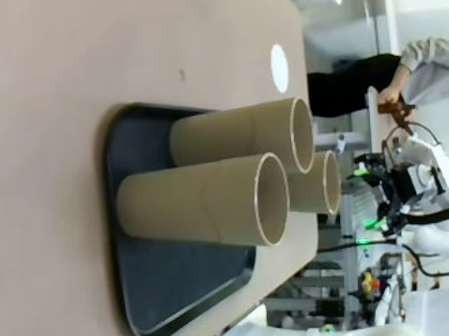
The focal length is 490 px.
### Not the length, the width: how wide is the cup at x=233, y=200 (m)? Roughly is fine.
0.07

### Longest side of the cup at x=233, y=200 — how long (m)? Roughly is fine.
0.17

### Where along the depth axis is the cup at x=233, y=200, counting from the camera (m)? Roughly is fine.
0.42

